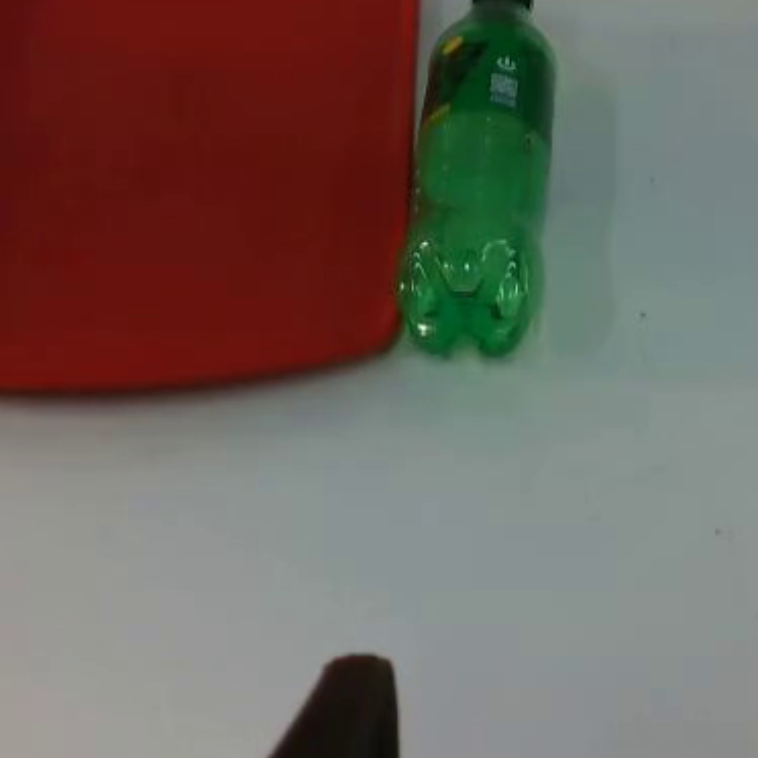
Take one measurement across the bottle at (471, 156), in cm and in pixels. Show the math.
True span ≈ 5.8 cm
Edges: (416, 149), (547, 167)
Span in pixels = √((547 − 416)² + (167 − 149)²) = 132 px
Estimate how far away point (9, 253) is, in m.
0.570
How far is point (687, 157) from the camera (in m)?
0.591
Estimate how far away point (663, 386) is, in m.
0.501
